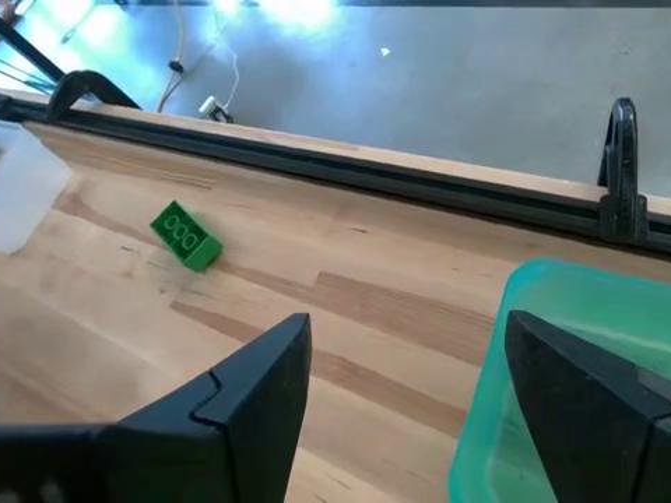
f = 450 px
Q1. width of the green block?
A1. roughly 1.2 inches

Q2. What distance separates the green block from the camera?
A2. 14.9 inches.

